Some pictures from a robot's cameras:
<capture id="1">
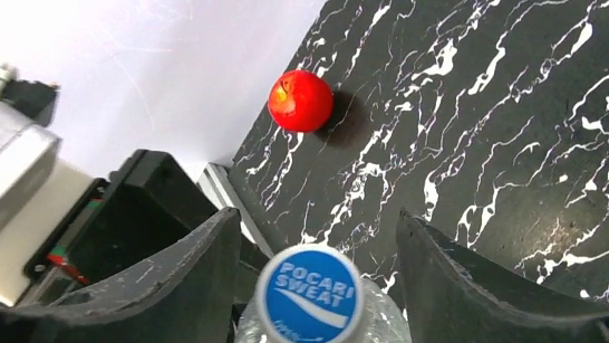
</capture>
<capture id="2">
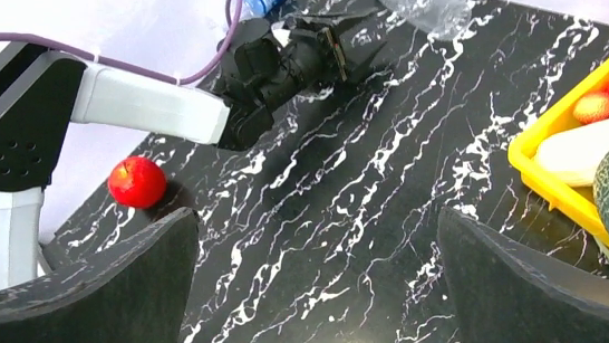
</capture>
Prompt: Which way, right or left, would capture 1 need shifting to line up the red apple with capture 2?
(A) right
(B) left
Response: (B)

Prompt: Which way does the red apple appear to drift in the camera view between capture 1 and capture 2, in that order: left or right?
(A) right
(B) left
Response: (B)

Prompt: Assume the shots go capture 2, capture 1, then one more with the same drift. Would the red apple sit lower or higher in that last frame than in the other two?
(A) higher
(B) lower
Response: (A)

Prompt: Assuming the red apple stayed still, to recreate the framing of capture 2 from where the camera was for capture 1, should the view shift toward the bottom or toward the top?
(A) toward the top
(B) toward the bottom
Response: (A)

